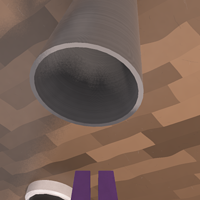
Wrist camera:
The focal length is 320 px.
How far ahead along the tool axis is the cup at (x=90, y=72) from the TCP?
11.4 centimeters.
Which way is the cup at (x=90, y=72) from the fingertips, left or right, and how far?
From here, 0.3 centimeters to the left.
